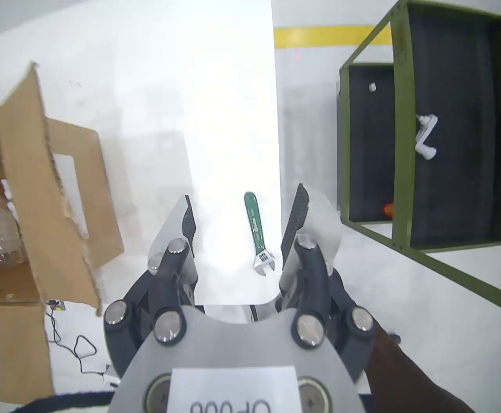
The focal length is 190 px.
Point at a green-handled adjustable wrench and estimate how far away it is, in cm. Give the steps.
Location: (265, 258)
Opposite edges: (253, 193), (264, 266)
Apparent span = √((264 - 253)² + (266 - 193)²) = 74 px
True span ≈ 13.3 cm
Distance from the camera = focal length × true span / apparent span = 190 × 13.3 / 74 = 34.1 cm
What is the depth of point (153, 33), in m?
0.300
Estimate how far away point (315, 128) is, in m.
0.894
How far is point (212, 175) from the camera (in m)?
0.330
